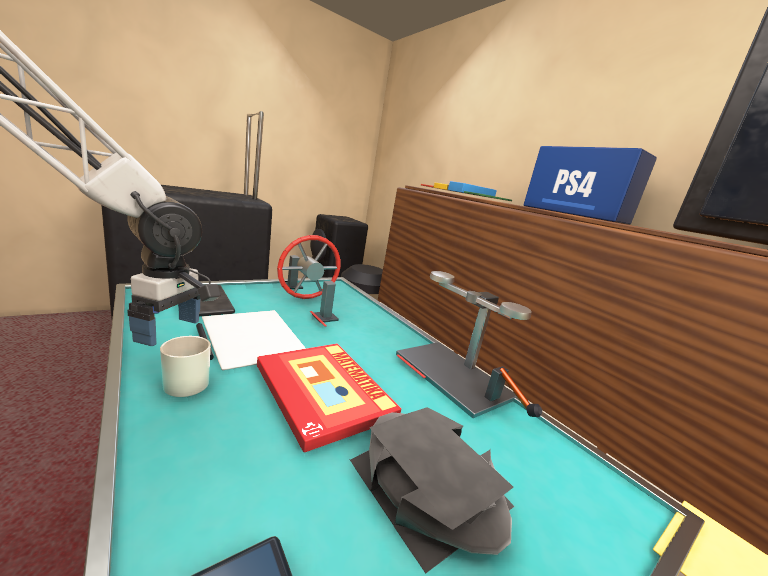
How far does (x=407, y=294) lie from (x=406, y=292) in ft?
0.046

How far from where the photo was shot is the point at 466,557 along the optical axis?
1.530ft

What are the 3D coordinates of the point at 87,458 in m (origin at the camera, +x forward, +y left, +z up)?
(1.280, 1.146, -0.659)

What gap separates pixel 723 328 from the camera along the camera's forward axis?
86.3 centimetres

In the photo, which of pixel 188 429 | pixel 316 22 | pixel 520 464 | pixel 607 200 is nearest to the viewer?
pixel 188 429

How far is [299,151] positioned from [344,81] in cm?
69.7

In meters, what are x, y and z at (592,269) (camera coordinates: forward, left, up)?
(1.107, -0.697, 0.062)

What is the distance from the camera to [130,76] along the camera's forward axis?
2.034 m

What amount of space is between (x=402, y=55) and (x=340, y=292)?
2.430 m

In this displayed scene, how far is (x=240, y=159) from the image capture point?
2.528 m

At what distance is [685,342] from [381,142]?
2.767 m

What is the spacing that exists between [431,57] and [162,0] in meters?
1.777

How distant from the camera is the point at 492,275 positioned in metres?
1.424

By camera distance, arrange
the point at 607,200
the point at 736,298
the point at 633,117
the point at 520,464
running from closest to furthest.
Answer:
the point at 520,464, the point at 736,298, the point at 607,200, the point at 633,117

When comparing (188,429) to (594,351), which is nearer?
(188,429)

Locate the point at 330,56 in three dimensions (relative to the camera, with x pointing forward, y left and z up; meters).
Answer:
(2.639, 0.426, 1.844)

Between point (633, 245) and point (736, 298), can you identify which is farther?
point (633, 245)

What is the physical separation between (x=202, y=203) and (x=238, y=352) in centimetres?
133.2

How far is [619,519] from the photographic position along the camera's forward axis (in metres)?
0.569

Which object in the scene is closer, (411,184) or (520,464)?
(520,464)

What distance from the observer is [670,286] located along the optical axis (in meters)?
0.946

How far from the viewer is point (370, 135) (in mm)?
3064

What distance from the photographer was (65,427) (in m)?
1.395
